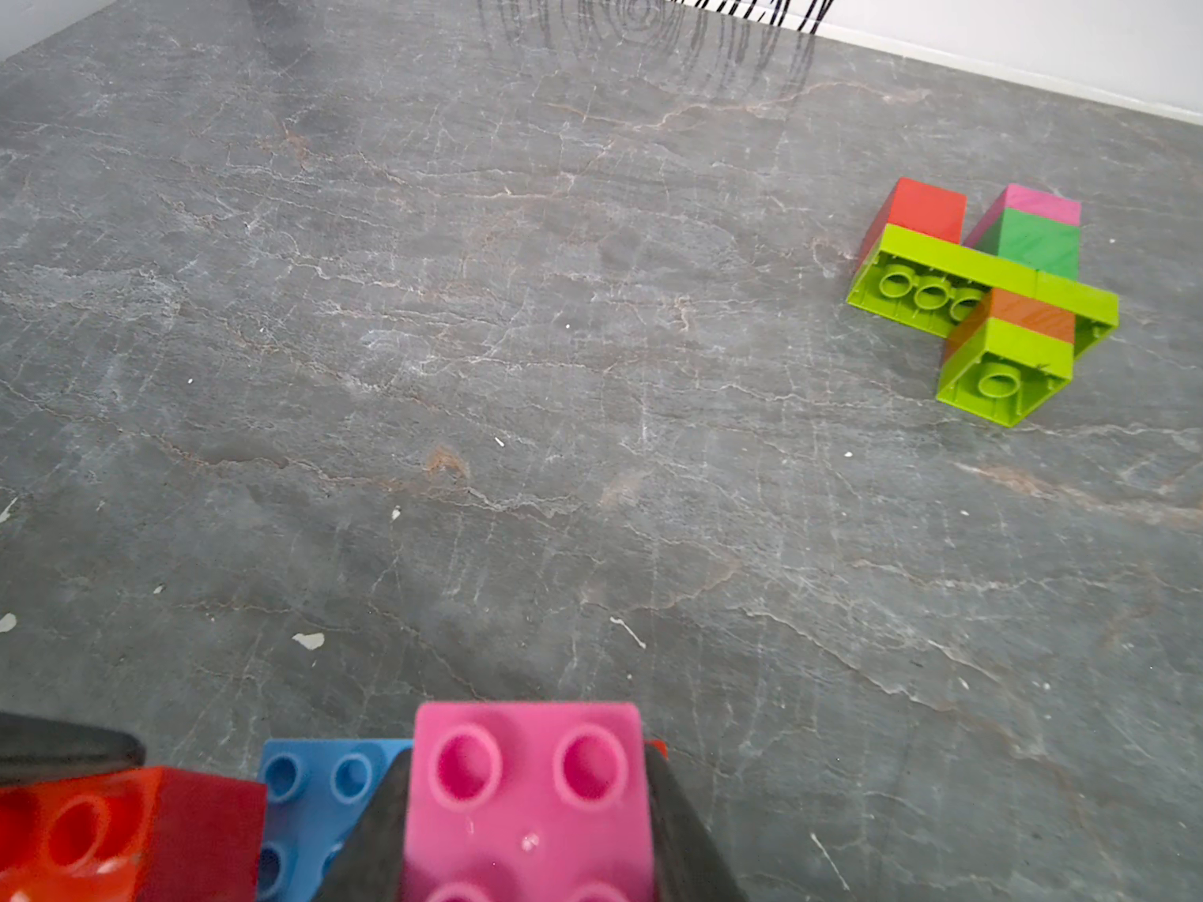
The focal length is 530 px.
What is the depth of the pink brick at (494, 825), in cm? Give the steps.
Actual span ≈ 3.1 cm
Opposite edges: (406, 825), (649, 825)
Apparent span = 649 − 406 = 243 px
Distance = focal length × actual span / apparent span = 530 × 3.1 / 243 = 6.8 cm
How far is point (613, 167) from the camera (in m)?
0.326
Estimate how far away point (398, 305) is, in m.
0.273
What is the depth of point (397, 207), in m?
0.311
